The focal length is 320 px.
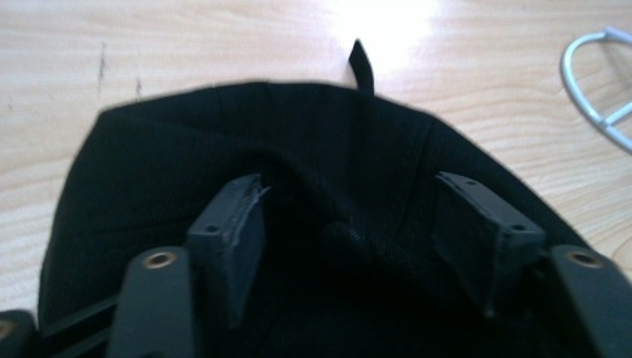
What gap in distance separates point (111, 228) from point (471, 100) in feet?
0.715

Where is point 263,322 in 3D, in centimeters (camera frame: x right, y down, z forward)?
(-1.7, 4.9, 10.9)

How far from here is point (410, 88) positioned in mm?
214

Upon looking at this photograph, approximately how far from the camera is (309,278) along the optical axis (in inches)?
4.80

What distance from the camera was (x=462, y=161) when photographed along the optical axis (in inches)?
5.10

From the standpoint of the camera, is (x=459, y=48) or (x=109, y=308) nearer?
(x=109, y=308)

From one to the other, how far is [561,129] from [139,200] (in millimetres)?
256

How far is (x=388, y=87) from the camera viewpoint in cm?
21.2

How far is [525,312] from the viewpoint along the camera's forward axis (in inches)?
2.91

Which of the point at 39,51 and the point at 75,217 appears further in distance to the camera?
the point at 39,51

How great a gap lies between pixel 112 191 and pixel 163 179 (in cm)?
1.9

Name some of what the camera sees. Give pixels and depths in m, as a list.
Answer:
- black bag (185, 149): 0.119 m

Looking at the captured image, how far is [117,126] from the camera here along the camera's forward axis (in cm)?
12.4

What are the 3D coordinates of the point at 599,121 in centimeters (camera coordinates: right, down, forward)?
(19.8, -3.9, 22.2)

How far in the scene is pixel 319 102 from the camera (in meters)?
0.174

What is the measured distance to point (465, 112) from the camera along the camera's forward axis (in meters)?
0.212

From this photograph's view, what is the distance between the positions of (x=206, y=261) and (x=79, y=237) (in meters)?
0.061

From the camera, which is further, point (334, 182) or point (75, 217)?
point (334, 182)
